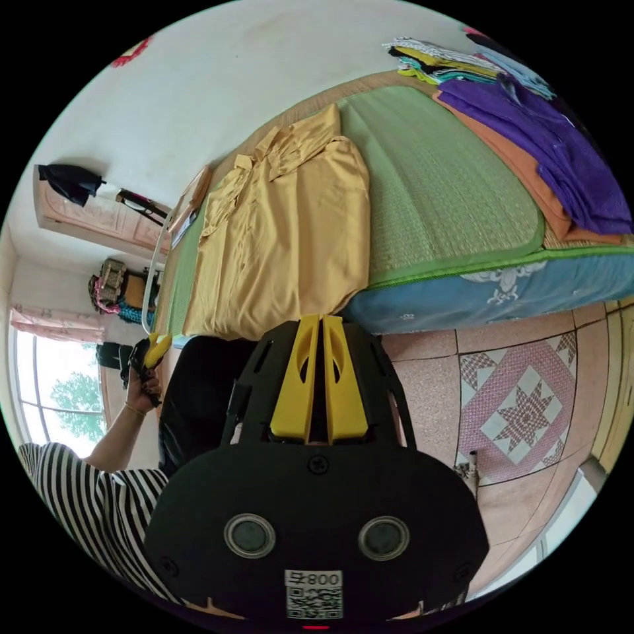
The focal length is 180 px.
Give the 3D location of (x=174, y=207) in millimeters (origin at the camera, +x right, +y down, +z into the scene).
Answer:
(-1220, -958, 1084)

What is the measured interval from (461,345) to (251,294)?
0.80 m

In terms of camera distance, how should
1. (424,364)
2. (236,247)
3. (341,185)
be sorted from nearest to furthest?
(341,185) → (236,247) → (424,364)

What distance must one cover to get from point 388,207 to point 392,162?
0.13 meters

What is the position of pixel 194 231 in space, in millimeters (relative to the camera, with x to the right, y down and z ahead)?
(-668, -481, 782)

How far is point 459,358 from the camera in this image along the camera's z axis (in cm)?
63.3

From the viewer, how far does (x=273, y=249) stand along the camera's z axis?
1.256ft

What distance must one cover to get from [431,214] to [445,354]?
648mm

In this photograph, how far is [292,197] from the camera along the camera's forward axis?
0.39 m

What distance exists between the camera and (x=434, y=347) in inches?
27.46

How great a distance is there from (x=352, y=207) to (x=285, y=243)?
159 mm

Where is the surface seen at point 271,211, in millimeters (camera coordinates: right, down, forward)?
(-125, -284, 415)

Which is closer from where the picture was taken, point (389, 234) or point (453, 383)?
point (389, 234)

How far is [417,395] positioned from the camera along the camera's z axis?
2.314ft

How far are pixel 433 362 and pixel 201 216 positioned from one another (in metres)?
1.34

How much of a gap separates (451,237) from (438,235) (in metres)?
0.02

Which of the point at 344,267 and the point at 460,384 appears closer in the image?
the point at 344,267

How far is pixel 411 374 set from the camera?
733 millimetres

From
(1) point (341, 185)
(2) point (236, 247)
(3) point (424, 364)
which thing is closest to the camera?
(1) point (341, 185)

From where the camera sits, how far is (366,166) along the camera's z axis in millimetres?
298

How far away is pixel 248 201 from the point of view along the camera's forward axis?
518 mm

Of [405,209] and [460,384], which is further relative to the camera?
[460,384]

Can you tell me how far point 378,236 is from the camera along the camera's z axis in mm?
267
